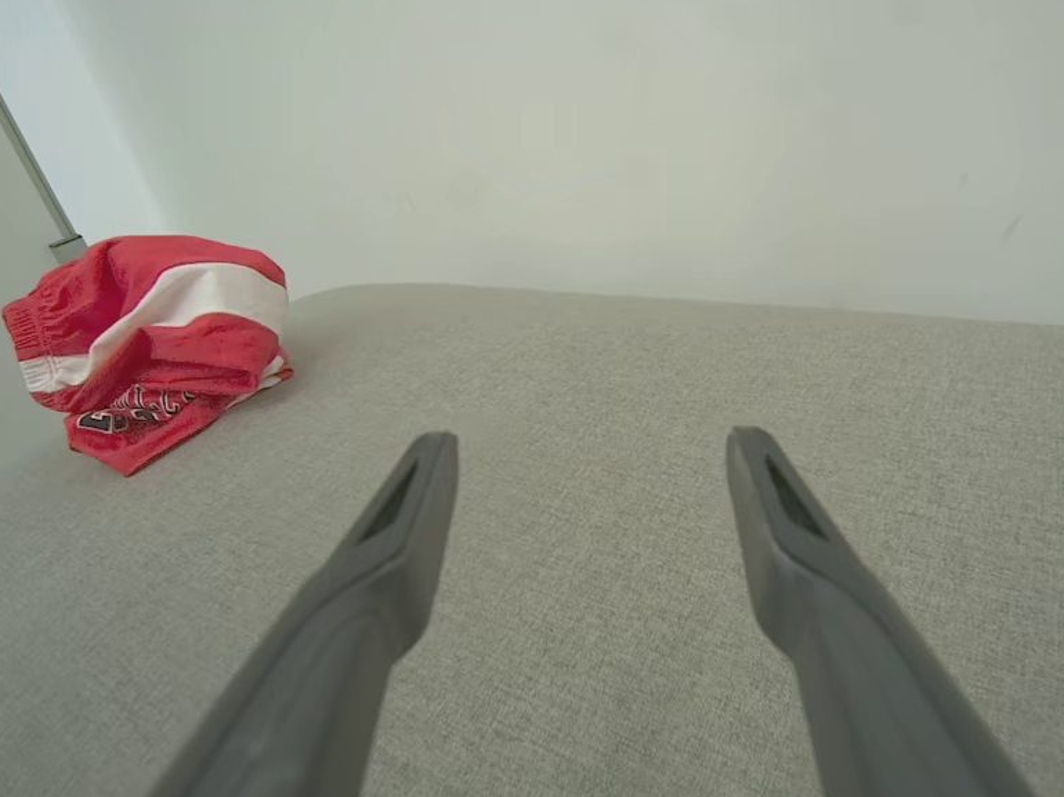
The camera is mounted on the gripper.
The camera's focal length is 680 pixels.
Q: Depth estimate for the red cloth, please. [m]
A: 0.368 m
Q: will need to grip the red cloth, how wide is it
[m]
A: 0.145 m
